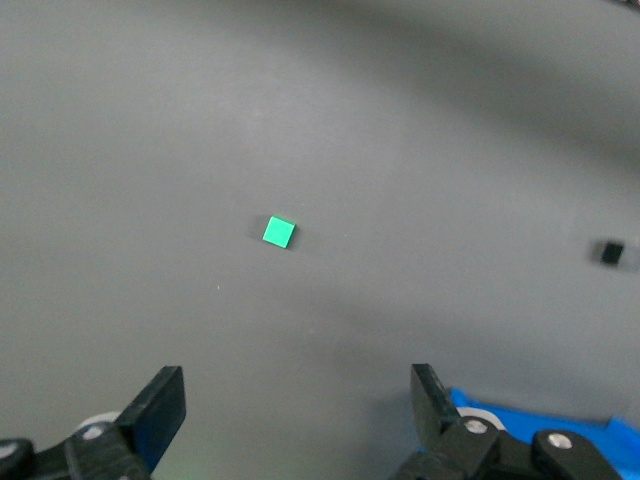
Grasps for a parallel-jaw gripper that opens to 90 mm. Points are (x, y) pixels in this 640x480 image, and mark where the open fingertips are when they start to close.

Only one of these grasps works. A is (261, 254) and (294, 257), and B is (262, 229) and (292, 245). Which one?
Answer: B

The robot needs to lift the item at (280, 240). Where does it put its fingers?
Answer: [[262, 224], [297, 238]]

